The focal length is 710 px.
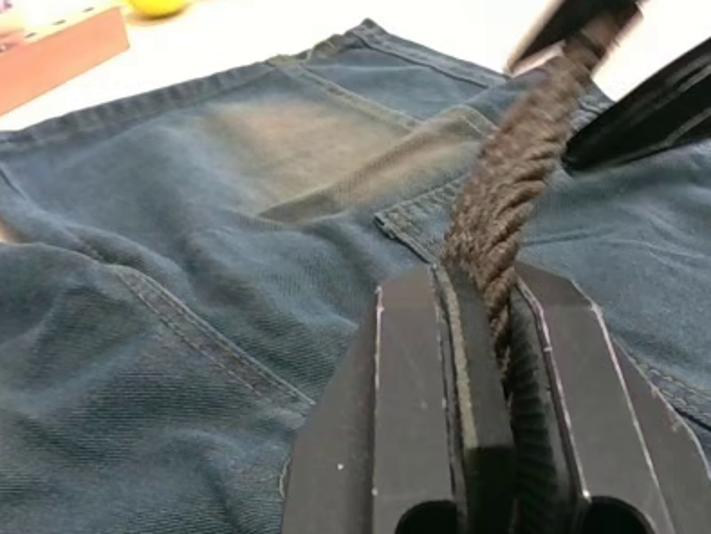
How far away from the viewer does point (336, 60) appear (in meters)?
0.500

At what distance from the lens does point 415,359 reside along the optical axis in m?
0.068

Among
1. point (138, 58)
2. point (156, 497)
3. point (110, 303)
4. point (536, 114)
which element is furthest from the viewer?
point (138, 58)

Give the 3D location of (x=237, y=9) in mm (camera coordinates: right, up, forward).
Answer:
(-104, 228, 645)

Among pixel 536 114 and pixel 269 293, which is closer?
pixel 536 114

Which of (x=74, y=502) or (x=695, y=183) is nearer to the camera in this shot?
(x=74, y=502)

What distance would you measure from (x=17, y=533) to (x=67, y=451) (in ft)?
0.090

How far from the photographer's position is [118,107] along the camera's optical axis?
455 millimetres

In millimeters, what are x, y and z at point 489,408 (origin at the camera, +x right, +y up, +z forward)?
(12, -13, 64)

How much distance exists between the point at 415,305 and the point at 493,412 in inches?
0.63

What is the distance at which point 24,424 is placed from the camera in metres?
0.235

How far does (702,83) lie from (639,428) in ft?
0.317

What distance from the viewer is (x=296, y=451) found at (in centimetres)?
6.3

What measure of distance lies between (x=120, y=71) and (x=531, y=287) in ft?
1.731

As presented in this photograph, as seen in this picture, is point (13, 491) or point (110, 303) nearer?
point (13, 491)

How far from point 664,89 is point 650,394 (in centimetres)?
9.1

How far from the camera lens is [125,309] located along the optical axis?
0.266m

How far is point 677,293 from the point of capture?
257 millimetres

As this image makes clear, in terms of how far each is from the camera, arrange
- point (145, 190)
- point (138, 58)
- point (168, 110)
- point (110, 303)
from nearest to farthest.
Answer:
point (110, 303)
point (145, 190)
point (168, 110)
point (138, 58)

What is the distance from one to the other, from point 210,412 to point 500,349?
170mm

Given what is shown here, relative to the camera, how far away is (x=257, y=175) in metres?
0.374

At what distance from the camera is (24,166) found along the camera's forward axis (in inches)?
16.07

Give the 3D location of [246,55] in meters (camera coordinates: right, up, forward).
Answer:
(-0.081, 0.159, 0.546)
